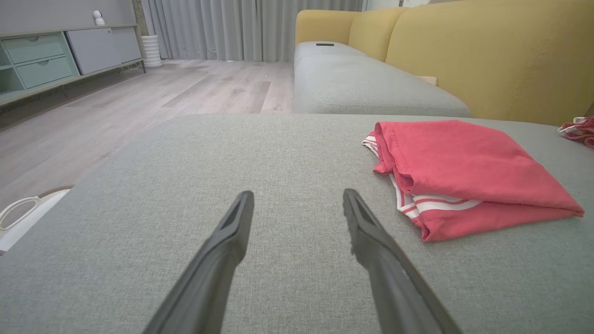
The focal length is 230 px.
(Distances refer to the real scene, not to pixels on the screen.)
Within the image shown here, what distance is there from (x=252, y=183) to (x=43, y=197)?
2.287ft

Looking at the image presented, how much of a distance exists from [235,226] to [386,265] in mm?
52

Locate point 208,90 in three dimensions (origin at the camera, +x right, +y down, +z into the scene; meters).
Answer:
(-0.804, -0.786, 2.038)

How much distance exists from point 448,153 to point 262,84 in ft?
7.446

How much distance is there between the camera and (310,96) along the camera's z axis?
2.625ft

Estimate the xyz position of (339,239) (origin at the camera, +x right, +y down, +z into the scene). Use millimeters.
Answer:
(41, 61, 218)

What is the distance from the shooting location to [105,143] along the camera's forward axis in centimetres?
114.5

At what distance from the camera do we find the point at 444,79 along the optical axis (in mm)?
946

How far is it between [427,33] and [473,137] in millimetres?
1111

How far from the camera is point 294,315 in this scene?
17.1 cm

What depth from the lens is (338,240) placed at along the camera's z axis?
21.7cm

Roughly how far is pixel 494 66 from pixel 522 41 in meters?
0.097

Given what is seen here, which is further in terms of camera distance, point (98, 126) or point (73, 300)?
point (98, 126)

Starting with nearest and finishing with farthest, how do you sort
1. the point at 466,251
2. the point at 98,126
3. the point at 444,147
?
1. the point at 466,251
2. the point at 444,147
3. the point at 98,126

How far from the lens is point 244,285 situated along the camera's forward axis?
0.185 m

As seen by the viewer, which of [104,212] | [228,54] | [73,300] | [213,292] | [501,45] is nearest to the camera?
[213,292]

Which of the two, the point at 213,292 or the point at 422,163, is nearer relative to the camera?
the point at 213,292

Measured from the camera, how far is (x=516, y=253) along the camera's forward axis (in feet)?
0.687

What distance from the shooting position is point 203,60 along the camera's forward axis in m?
3.491

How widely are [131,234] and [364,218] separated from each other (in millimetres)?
236

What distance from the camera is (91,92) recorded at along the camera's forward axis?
190.6cm

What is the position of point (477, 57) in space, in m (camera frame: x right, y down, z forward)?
(0.639, -0.424, 0.772)

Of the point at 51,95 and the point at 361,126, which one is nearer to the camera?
the point at 361,126
